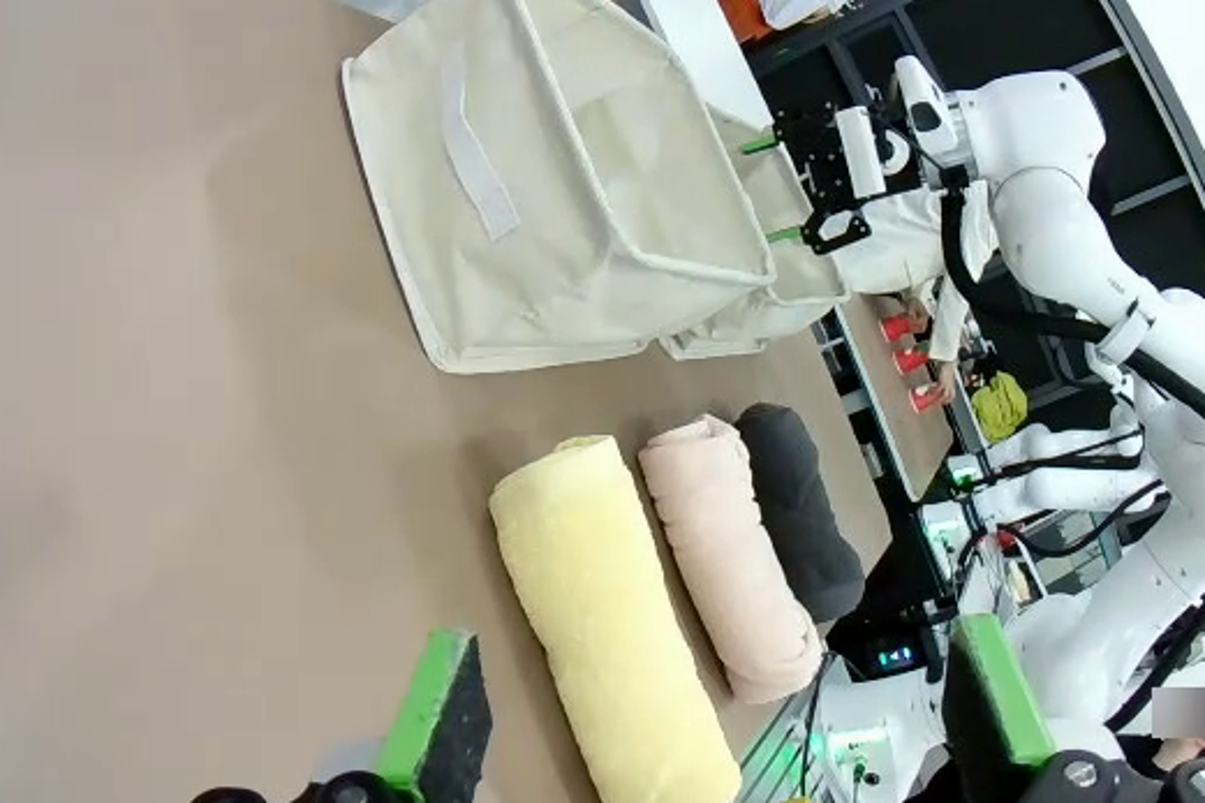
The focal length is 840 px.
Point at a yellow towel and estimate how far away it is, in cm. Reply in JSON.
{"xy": [616, 632], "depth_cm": 42.3}
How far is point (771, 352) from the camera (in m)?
1.041
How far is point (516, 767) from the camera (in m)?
0.389
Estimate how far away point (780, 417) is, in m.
0.771
